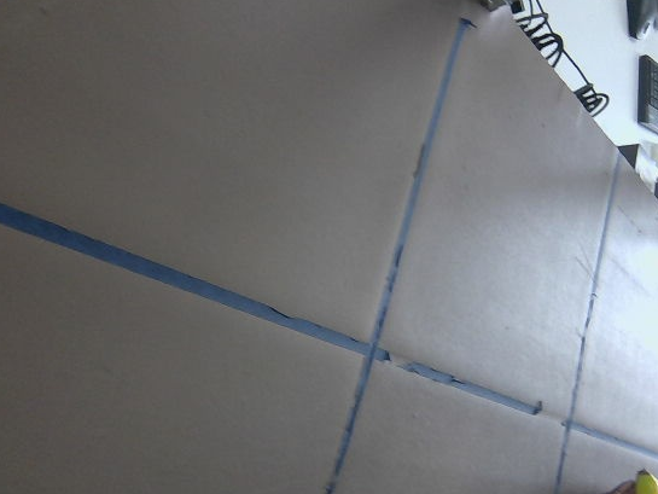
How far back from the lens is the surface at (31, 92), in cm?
about 29.6 cm

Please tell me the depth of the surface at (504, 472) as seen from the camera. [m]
about 0.611 m

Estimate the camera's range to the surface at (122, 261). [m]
about 0.330 m

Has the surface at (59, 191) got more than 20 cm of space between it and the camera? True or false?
true

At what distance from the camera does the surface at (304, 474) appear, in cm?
about 42.4 cm

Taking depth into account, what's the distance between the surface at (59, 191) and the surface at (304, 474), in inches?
about 10.4 in

